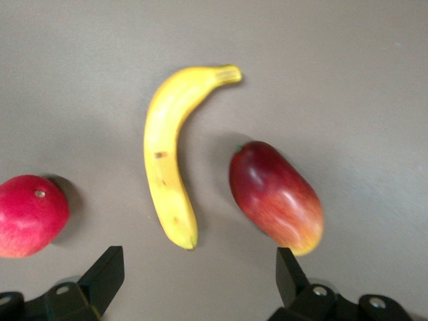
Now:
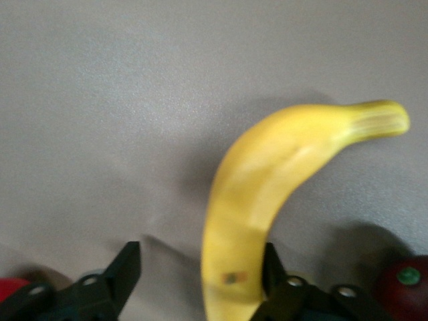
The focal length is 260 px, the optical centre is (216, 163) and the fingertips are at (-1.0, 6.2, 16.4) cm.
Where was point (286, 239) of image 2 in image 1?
[192, 144]
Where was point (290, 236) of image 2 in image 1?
[194, 143]
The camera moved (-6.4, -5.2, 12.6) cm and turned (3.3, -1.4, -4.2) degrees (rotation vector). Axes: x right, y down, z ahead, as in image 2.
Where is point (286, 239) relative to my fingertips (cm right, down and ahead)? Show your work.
In image 1: (192, 144)
Lens distortion: small
With the camera's turn undone = (192, 144) rotated by (-3.3, 1.4, 4.2) degrees = (199, 158)
Disparity in x = 199 − 286 = -87 px
Pixels from centre = 199 − 216 = -17 px
Depth = (focal length × move right − pixels from centre × move ahead) ÷ disparity = (260 × (-6.4) − (-17) × 12.6) ÷ (-87) = (-1664 − (-214.2)) ÷ (-87) = -1449.8 ÷ (-87) = 16.7 cm
Right of the camera = (x − centre x) × depth ÷ focal length = (286 − 216) × 16.7 ÷ 260 = 4.5 cm
Down from the camera = (y − centre y) × depth ÷ focal length = (239 − 163) × 16.7 ÷ 260 = 4.9 cm
From the fingertips = (right, down, depth) − fingertips = (4.5, 4.9, 16.7) − (-1.0, 6.2, 16.4) = (5.5, -1.3, 0.3) cm
Between the fingers? no
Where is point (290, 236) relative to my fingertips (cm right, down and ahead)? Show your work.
In image 1: (194, 143)
Lens distortion: small
With the camera's turn undone = (194, 143) rotated by (-3.3, 1.4, 4.2) degrees = (201, 157)
Disparity in x = 201 − 290 = -89 px
Pixels from centre = 201 − 216 = -15 px
Depth = (focal length × move right − pixels from centre × move ahead) ÷ disparity = (260 × (-6.4) − (-15) × 12.6) ÷ (-89) = (-1664 − (-189)) ÷ (-89) = -1475 ÷ (-89) = 16.6 cm
Right of the camera = (x − centre x) × depth ÷ focal length = (290 − 216) × 16.6 ÷ 260 = 4.7 cm
Down from the camera = (y − centre y) × depth ÷ focal length = (236 − 163) × 16.6 ÷ 260 = 4.7 cm
From the fingertips = (right, down, depth) − fingertips = (4.7, 4.7, 16.6) − (-1.0, 6.2, 16.4) = (5.7, -1.5, 0.2) cm
Between the fingers? no
